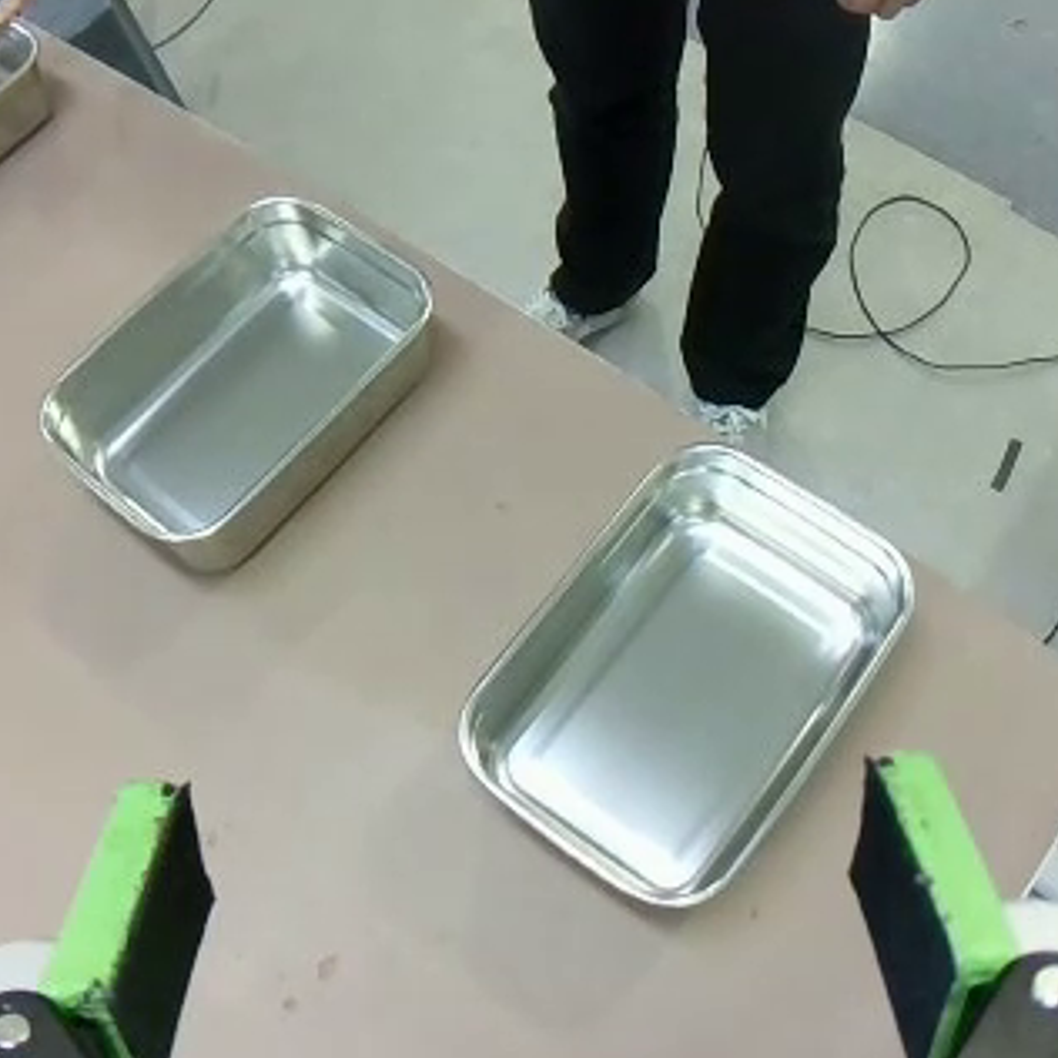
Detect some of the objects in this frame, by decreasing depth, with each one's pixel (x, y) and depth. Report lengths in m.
rectangular metal tray: [205, 416], 0.631 m
rectangular metal tray: [681, 688], 0.539 m

